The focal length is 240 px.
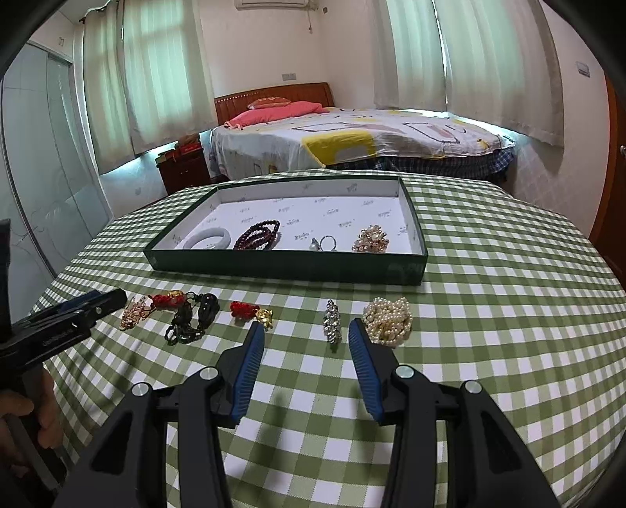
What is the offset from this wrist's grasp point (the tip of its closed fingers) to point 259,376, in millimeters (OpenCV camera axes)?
(-33, 41, 28)

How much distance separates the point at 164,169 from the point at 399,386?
7.664 feet

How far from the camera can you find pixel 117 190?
74.44 inches

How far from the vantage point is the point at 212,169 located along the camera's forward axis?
2.26 metres

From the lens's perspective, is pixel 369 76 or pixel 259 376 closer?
pixel 259 376

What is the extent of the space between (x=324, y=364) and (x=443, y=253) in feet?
0.60

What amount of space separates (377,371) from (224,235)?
0.28m

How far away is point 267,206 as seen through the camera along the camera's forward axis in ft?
1.25

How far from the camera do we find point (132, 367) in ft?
0.55

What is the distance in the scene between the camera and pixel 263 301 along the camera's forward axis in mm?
217

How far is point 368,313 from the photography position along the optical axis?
18.0 centimetres

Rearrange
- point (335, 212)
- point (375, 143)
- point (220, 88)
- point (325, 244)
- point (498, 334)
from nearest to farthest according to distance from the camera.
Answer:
1. point (498, 334)
2. point (325, 244)
3. point (335, 212)
4. point (375, 143)
5. point (220, 88)

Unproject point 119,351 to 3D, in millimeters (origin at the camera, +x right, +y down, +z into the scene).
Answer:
(-190, 85, 181)

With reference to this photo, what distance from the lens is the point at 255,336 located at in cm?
10.6

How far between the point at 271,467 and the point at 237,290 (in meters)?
0.17

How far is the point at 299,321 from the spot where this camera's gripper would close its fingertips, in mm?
65

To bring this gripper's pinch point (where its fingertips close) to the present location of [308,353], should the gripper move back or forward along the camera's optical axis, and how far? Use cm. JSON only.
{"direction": "forward", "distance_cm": 4.0}

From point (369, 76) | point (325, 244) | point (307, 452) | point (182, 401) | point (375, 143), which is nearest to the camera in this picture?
point (182, 401)

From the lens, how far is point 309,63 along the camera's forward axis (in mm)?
2077

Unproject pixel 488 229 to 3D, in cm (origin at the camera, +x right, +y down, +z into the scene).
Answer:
(25.8, -5.6, 26.1)

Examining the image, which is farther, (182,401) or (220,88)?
(220,88)

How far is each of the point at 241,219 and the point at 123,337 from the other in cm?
24.4

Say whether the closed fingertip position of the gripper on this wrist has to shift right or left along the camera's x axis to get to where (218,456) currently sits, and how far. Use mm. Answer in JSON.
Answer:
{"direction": "left", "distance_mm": 24}

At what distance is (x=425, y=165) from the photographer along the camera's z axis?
2.366 feet

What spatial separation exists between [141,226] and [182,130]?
210.6 centimetres

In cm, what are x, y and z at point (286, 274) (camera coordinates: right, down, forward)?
(-1.8, 0.5, 23.1)

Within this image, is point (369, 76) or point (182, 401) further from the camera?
point (369, 76)
